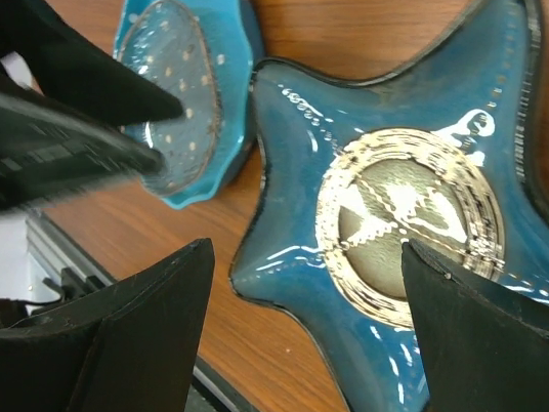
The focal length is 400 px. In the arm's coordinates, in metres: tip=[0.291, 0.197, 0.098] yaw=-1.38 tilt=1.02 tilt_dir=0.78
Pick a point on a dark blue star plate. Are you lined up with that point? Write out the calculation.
Dark blue star plate: at (418, 151)
Spot straight below the gripper: (409, 223)
Error right in the image ≈ 0.005 m
Error up in the image ≈ 0.037 m
Image right, in the arm's axes = (cos(yaw), sin(yaw)) = (cos(-1.38), sin(-1.38)) = (0.190, -0.982)
Image up, in the arm's axes = (-sin(yaw), cos(yaw)) = (0.982, 0.190)
Move = error right × image right + error up × image up = 0.005 × (0.190, -0.982) + 0.037 × (0.982, 0.190) = (0.037, 0.002) m
New position = tip + move = (0.291, 0.197) + (0.037, 0.002) = (0.328, 0.199) m
Length of the move = √(0.037² + 0.002²) = 0.037 m
Lined up (within 0.02 m)? 0.037 ≥ 0.02, so no
